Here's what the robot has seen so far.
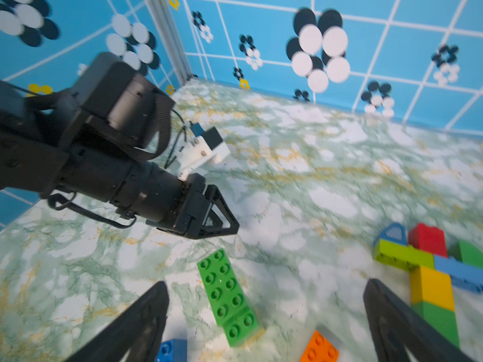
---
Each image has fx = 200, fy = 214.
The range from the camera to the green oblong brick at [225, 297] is 7.6 inches.
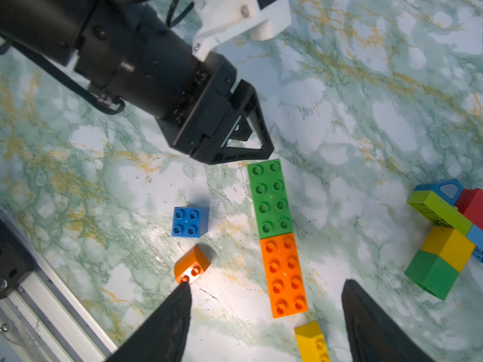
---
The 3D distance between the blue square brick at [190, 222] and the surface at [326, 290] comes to 7.7 inches.
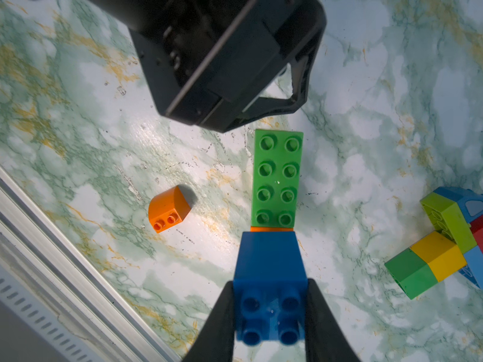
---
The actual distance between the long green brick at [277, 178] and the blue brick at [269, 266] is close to 2.1 inches.
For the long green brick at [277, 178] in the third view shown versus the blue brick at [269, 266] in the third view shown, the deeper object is the long green brick.
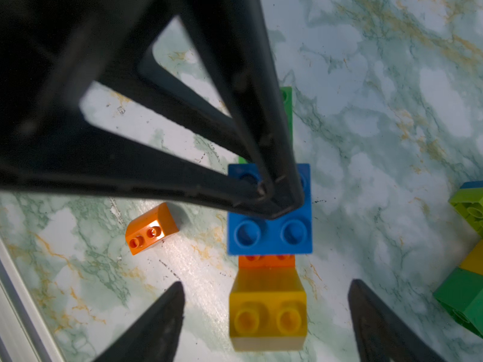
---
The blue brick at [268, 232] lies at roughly 2.8 inches from the camera.
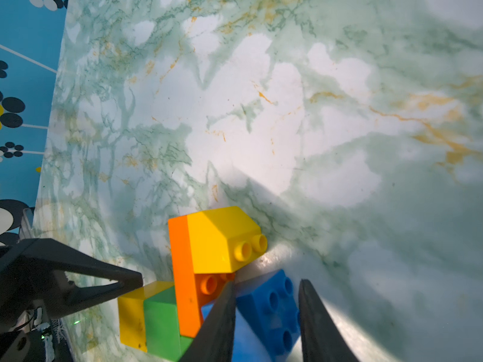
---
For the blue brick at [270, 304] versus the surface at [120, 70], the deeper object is the surface at [120, 70].
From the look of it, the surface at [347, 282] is 3.7 inches from the camera.
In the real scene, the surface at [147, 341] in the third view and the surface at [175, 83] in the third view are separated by 13.7 inches, point to point.
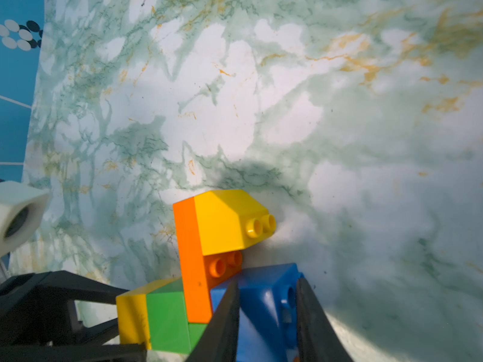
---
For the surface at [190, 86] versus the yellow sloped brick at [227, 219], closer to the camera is the yellow sloped brick at [227, 219].
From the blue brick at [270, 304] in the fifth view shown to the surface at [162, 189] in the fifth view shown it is 5.1 inches.
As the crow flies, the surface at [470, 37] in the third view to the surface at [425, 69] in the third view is 2.1 inches.
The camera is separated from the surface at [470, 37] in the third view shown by 7.2 inches.
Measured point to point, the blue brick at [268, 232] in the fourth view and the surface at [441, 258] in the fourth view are 9.1 inches apart.
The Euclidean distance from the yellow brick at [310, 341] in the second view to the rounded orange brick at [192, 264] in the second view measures 6.3 inches.
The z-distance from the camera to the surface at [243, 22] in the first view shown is 19.4 inches.
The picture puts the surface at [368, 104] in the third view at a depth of 8.1 inches.
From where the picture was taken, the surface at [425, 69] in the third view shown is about 7.6 inches away.
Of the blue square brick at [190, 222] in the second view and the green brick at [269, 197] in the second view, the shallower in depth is the green brick.
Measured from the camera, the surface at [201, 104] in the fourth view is 3.1 inches away.
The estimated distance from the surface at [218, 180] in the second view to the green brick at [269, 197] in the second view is 4.6 inches.
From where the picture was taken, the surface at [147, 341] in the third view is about 11.9 inches away.
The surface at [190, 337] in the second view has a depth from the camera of 10.6 inches.
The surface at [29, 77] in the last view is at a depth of 17.4 inches.
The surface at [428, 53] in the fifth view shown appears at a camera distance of 3.0 inches.
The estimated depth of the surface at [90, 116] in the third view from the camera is 8.8 inches.
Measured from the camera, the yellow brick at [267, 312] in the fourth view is 3.0 inches away.
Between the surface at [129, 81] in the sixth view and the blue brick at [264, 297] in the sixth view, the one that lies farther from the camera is the surface at [129, 81] in the sixth view.
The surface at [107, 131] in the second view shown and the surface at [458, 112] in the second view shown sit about 20.1 inches from each other.
